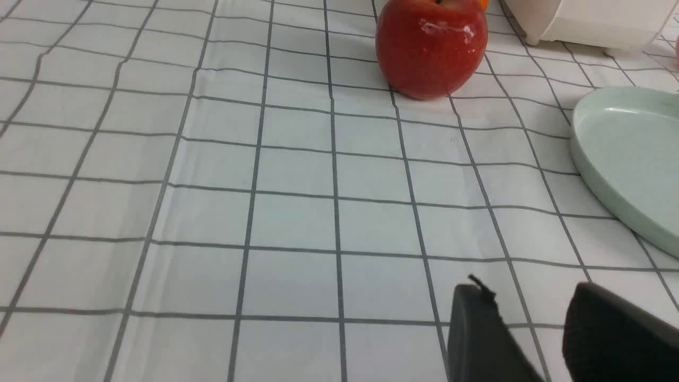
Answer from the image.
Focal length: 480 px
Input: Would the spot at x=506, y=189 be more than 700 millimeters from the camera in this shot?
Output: no
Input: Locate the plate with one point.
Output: x=632, y=154
